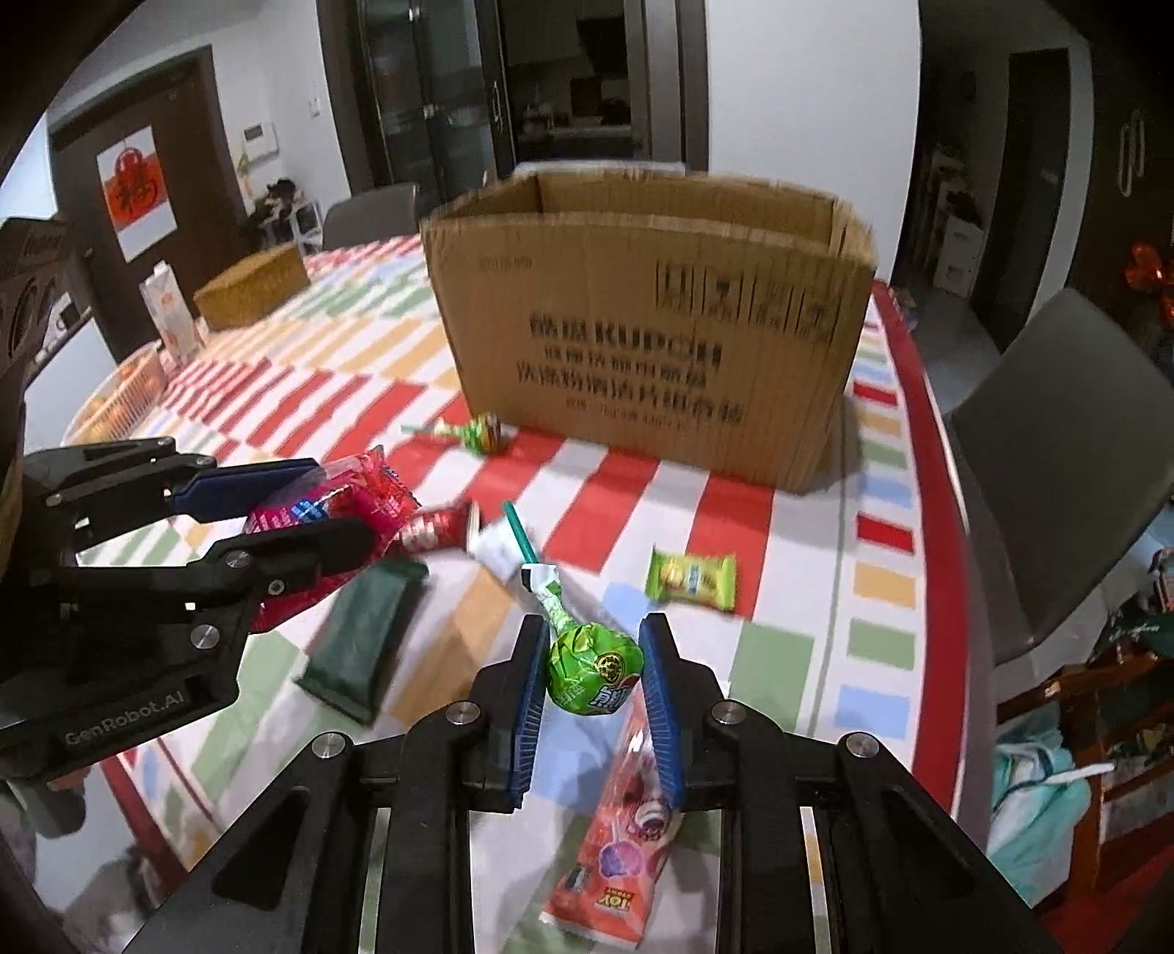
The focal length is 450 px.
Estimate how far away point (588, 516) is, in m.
0.252
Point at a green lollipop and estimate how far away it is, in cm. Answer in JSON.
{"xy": [591, 671], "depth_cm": 10.2}
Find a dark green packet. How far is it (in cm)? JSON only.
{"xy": [364, 638], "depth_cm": 19.7}
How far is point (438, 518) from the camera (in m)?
0.235
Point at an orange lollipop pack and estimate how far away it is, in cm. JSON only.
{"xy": [624, 843], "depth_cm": 13.6}
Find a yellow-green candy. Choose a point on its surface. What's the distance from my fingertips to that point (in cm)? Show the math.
Where the fingertips would meet: pixel (597, 630), depth ~ 12.9 cm
Yellow-green candy: pixel (690, 578), depth ~ 20.7 cm
Ahead = object depth - fingertip depth = 20.7 - 12.9 = 7.8 cm
Right of the fingertips ~ 4.4 cm
Down from the fingertips ~ -0.2 cm
Straight-line distance = sqrt(ahead**2 + right**2 + down**2) = sqrt(7.8**2 + 4.4**2 + (-0.2)**2) = 9.0 cm
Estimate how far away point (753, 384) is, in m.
0.201
